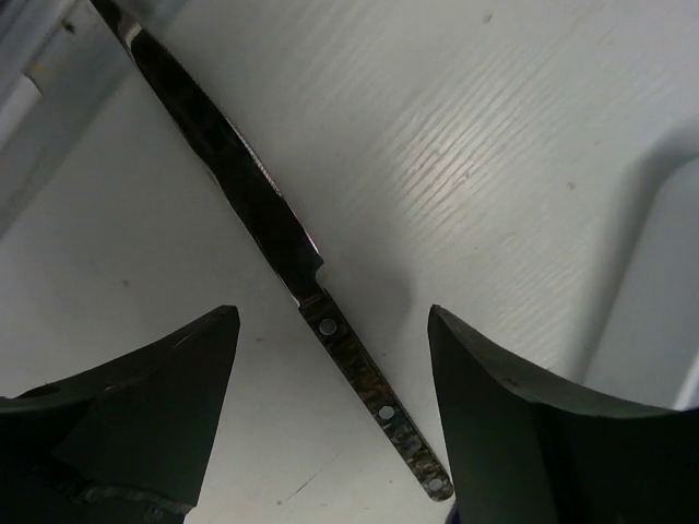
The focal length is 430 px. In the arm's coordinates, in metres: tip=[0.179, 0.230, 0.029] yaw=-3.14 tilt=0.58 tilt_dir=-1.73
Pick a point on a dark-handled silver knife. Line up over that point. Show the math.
Dark-handled silver knife: at (251, 191)
Spot straight below the gripper: (329, 301)
Offset right in the picture: about -0.026 m
Offset up in the picture: about 0.042 m
Picture right, in the arm's axes = (cos(yaw), sin(yaw)) = (cos(-3.14), sin(-3.14)) = (-1.000, -0.002)
Picture up, in the arm's axes = (-sin(yaw), cos(yaw)) = (0.002, -1.000)
Move = offset right * picture right + offset up * picture up = -0.026 * (-1.000, -0.002) + 0.042 * (0.002, -1.000) = (0.026, -0.042) m
Target = tip + move = (0.179, 0.230) + (0.026, -0.042) = (0.205, 0.188) m
Distance to move = sqrt(0.026^2 + (-0.042)^2) = 0.049 m
Lined up already (within 0.02 m)? 0.049 >= 0.02, so no
